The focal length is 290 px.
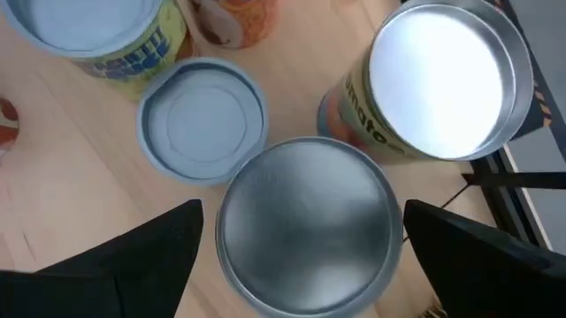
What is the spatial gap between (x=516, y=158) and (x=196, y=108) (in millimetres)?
269

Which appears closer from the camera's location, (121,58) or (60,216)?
(121,58)

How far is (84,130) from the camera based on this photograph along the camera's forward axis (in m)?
0.237

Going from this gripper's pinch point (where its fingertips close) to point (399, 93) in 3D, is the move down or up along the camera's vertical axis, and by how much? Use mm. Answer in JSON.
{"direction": "up", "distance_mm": 47}

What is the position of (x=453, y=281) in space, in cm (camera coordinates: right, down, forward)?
(4.9, 3.5, 8.1)

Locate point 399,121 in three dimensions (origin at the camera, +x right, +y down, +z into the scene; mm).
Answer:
(49, -16, 118)

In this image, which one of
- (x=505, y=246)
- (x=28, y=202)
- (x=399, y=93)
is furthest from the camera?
(x=28, y=202)

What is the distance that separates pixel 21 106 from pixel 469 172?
391 mm

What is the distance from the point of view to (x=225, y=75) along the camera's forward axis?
0.508 ft

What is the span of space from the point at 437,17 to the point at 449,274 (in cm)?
10.8

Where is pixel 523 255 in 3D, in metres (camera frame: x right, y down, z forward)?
(0.054, 0.021, 0.063)

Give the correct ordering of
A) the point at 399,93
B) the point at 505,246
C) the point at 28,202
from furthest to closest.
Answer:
the point at 28,202 → the point at 399,93 → the point at 505,246

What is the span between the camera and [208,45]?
0.248 meters

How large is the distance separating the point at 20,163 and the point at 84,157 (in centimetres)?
4.9

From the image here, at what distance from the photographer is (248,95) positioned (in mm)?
154

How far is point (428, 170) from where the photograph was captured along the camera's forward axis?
10.14 inches

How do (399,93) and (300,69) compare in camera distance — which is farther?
(300,69)

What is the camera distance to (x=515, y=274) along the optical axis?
2.45 inches

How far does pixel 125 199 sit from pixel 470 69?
25.2 cm

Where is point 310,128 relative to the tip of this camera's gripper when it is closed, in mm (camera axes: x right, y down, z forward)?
(16, -47, 142)

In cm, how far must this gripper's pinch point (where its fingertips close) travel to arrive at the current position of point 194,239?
4.3

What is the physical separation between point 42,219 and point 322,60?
0.270 metres

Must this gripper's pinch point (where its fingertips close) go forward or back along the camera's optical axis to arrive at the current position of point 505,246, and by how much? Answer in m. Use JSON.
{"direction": "back", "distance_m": 0.042}

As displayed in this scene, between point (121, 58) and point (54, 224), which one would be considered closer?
point (121, 58)

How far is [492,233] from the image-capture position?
75 mm

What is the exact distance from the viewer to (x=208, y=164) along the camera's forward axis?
0.151m

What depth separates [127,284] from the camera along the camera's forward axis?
0.207ft
